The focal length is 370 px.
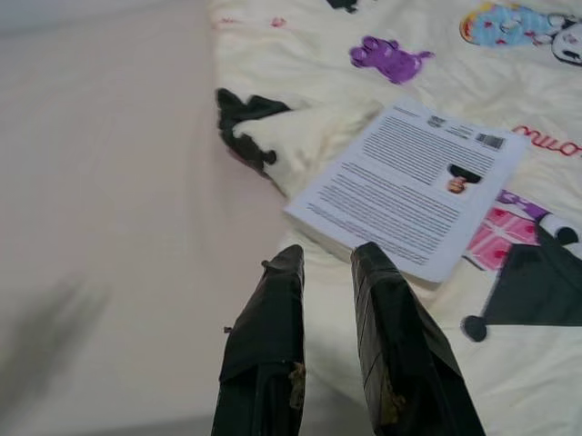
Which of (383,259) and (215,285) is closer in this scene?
(383,259)

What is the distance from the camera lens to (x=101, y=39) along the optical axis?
0.793 metres

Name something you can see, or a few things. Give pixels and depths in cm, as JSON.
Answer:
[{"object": "printed sheet", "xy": [410, 186], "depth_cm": 32.9}]

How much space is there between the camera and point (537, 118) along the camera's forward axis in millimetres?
417

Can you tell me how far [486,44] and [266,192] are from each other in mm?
368

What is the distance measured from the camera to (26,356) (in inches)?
14.91

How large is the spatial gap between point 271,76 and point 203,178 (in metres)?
0.165

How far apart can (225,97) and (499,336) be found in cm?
41.1

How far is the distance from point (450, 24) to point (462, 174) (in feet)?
1.082

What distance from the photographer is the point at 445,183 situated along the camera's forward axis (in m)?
0.330

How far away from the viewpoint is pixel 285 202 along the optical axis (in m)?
0.436

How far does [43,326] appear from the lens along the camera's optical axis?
395 mm

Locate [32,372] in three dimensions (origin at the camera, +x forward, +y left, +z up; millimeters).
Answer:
(368, 260, -158)

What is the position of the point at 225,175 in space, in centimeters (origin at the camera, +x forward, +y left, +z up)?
(47.6, 8.6, 5.0)

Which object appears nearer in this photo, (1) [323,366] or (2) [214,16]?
(1) [323,366]

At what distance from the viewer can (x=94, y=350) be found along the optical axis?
37.0cm

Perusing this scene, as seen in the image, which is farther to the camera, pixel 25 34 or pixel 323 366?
pixel 25 34

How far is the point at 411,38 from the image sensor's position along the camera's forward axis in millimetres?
531
